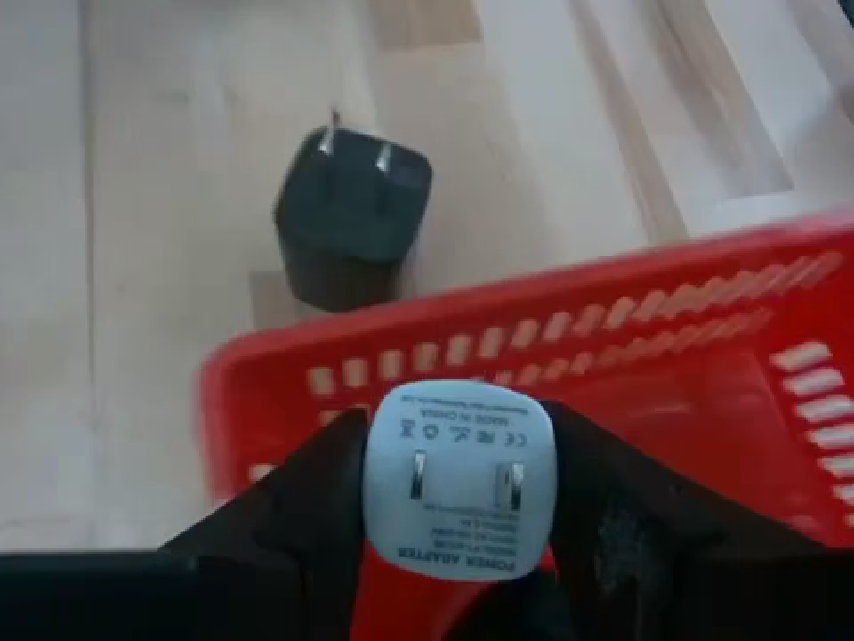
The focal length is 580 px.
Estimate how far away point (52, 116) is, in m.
0.176
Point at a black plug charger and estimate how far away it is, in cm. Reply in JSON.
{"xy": [356, 186], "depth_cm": 13.0}
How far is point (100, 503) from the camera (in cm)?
14.1
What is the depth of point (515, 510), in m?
0.087
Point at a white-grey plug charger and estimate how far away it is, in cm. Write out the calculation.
Location: (459, 460)
Opposite edges: (459, 381), (459, 579)
Apparent size = 579 - 381 = 198 px
Real size ≈ 3.0 cm
Distance = focal length · real size / apparent size = 580 · 3.0 / 198 = 8.8 cm
